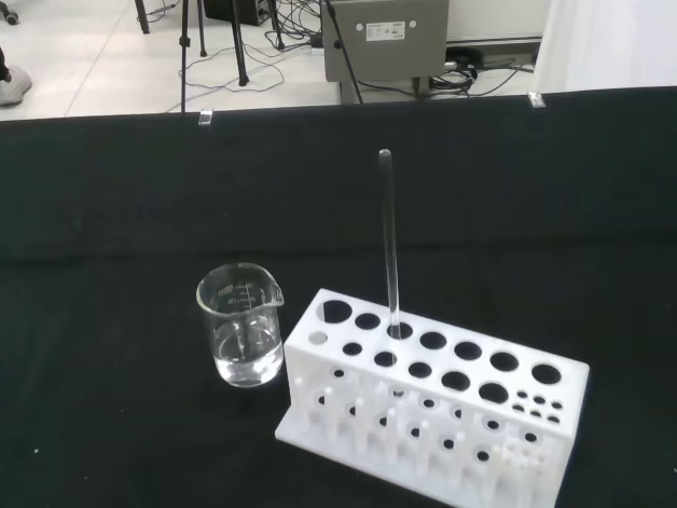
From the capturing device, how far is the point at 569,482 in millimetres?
528

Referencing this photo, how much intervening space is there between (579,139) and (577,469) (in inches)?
20.43

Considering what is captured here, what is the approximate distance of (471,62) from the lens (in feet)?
9.211

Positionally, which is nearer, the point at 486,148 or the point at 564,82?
the point at 486,148

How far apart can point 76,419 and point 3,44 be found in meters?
3.068

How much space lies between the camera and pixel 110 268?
74.9 centimetres

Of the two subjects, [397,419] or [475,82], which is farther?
[475,82]

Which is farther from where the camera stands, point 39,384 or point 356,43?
point 356,43

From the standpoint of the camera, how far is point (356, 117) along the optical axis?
0.984 m

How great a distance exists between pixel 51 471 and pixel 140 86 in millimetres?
2424

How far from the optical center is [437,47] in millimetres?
2447

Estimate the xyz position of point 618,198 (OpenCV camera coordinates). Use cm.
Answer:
(34.0, -6.7, 80.7)

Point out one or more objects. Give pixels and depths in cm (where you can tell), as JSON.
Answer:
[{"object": "small clear glass beaker", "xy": [243, 325]}, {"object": "thin clear glass rod", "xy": [388, 243]}, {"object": "white plastic test tube rack", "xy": [433, 399], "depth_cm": 49.5}]

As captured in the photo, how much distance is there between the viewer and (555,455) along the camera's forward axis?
1.561ft

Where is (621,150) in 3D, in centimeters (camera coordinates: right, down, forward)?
(37.8, -13.9, 88.6)

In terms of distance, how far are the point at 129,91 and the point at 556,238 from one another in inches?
92.06

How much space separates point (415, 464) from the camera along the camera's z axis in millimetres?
532

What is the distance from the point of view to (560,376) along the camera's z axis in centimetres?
50.0
